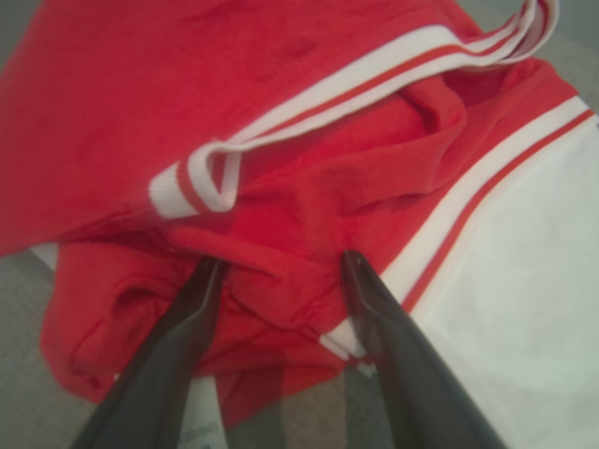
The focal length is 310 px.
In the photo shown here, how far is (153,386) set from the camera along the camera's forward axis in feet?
0.201

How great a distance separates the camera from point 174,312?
7.6 cm

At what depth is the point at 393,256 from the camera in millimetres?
103

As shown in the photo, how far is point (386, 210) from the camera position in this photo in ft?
0.344

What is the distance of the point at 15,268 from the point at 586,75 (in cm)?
30.3

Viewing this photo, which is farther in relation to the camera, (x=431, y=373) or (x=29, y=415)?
(x=29, y=415)

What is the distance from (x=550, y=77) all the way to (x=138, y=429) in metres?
0.180

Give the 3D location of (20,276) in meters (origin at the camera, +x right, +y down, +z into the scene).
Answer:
(-0.106, 0.020, 0.112)

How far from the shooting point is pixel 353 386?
0.326 feet

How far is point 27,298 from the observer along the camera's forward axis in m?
0.108

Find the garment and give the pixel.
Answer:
(289,187)

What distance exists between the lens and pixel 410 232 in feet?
0.343

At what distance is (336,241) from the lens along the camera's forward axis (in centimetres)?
10.0

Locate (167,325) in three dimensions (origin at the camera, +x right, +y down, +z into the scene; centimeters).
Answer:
(-3.1, 2.4, 7.3)

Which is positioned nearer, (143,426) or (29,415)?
(143,426)

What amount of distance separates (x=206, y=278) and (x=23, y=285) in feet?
0.269
